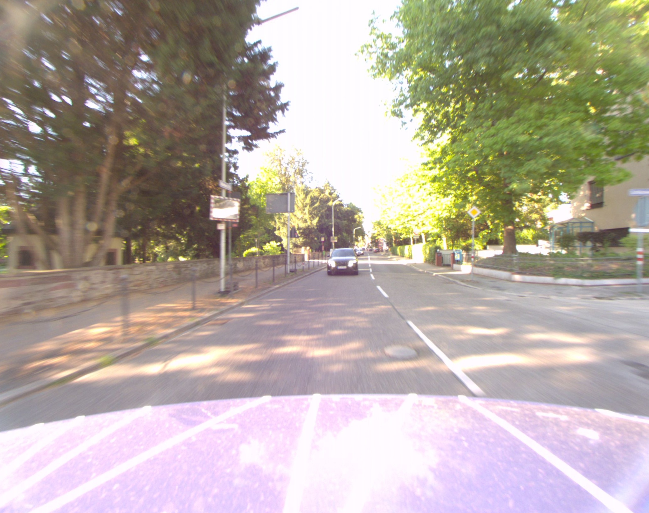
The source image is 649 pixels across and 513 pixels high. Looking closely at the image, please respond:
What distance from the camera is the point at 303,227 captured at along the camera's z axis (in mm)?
35580

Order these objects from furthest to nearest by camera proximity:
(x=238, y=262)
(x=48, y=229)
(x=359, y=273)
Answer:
(x=359, y=273) > (x=238, y=262) > (x=48, y=229)

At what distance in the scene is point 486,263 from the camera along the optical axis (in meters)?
17.0

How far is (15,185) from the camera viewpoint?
697cm

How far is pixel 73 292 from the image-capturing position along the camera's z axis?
7.23m

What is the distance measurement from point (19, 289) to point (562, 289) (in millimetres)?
15951

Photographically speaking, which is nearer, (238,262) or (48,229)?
(48,229)

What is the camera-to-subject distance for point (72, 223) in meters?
7.97

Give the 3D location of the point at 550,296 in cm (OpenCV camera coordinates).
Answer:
(751, 134, 970)

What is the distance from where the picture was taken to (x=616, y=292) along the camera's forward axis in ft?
31.2

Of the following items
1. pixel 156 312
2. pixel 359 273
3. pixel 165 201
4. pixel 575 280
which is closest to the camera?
pixel 156 312

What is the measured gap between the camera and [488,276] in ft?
47.9

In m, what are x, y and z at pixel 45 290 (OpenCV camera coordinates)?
(-6.69, 0.81, 6.61)

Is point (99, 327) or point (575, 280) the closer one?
point (99, 327)

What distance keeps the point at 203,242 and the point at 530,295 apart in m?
18.2

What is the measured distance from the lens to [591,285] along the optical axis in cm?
1021

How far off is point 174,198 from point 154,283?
174 inches

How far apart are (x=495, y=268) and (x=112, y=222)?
16.4m

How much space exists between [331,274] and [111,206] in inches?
464

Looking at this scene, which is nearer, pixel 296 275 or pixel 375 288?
pixel 375 288

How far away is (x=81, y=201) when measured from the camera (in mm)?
8101

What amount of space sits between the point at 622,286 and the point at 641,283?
55 centimetres

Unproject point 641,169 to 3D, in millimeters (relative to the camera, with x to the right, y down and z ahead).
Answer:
(16457, -4538, 15170)
